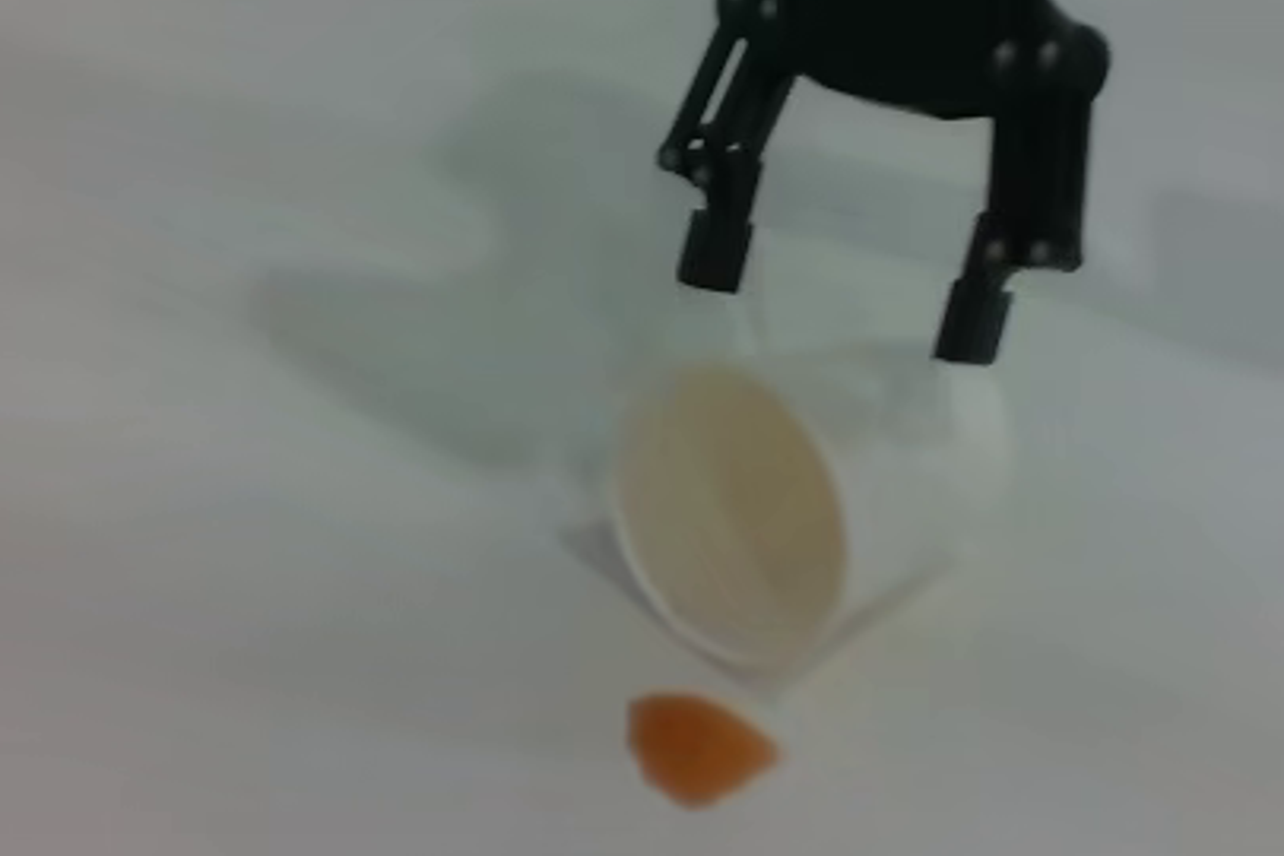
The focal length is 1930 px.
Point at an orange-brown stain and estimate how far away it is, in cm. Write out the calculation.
Position in the image: (699, 746)
Edge pixels: (629, 705), (747, 784)
Size in the image = sqrt((747 - 629)**2 + (784 - 705)**2) = 142 px
Actual size ~ 3.2 cm
Depth = focal length * actual size / size in the image = 1930 * 3.2 / 142 = 43.5 cm
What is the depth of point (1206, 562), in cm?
50.9
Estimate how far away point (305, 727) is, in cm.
40.7
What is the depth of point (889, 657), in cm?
45.6
